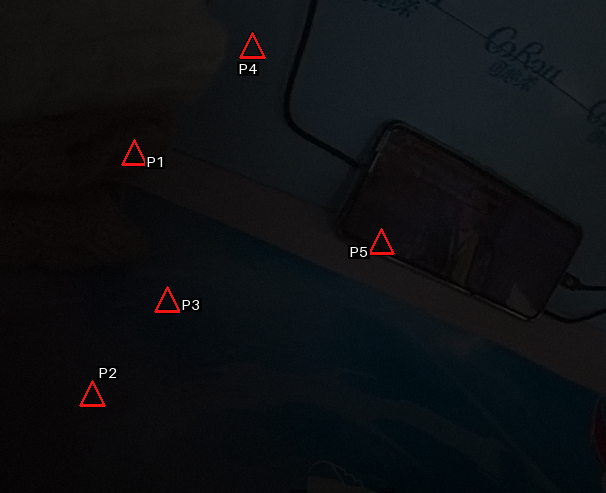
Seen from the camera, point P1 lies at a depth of 229 millimeters.
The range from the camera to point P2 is 189 millimeters.
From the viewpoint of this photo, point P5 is 375 millimeters away.
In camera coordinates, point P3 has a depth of 245 millimeters.
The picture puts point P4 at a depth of 326 millimeters.
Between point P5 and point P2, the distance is 222 millimeters.
